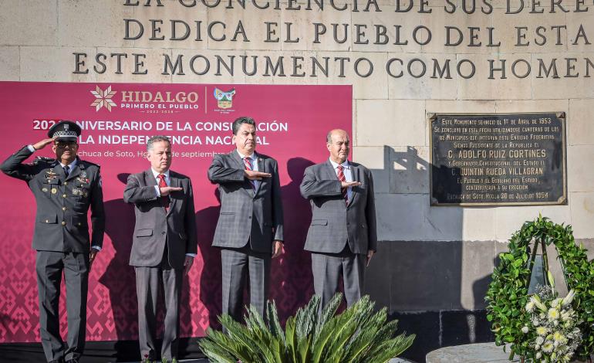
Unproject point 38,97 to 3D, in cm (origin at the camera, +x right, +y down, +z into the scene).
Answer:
(-230, -75, 624)

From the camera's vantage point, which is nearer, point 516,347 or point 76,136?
point 516,347

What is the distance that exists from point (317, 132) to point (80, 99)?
217 cm

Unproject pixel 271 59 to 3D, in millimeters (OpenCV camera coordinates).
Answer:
(-233, -1127, 6500)

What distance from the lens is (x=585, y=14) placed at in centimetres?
677

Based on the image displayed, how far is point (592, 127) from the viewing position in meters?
6.69

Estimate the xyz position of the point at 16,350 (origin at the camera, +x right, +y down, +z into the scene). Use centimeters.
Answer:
(-243, 146, 607)

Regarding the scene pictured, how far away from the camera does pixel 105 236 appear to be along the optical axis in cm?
621

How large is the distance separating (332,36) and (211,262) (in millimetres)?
2368

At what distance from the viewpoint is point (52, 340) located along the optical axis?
5.45 metres

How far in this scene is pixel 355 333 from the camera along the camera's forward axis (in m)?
2.76

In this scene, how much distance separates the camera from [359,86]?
21.6 feet

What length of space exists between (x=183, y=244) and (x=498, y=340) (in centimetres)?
275

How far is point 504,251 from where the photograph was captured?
6.61 meters

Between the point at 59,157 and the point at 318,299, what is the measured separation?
12.1ft

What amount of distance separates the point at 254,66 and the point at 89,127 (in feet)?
5.26

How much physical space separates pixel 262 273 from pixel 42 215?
5.98 ft

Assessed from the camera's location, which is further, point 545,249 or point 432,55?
point 432,55

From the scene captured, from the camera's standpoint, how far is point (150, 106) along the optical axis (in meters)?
6.38

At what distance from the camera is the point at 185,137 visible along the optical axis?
6398mm

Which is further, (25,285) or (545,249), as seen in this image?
(25,285)
